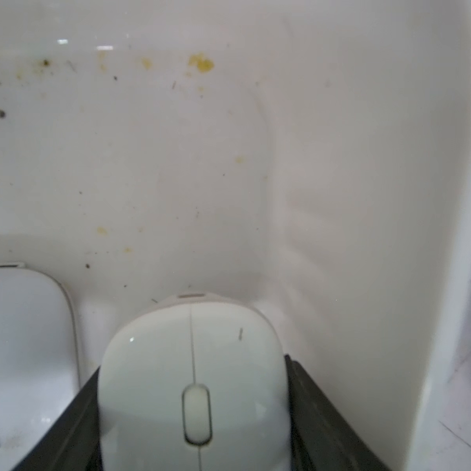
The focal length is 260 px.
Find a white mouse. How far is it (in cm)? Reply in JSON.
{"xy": [194, 406], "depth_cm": 7.2}
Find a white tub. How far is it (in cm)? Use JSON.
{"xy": [286, 180], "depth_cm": 10.3}
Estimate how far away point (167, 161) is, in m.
0.10
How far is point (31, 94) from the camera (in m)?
0.09
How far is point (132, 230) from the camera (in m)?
0.10
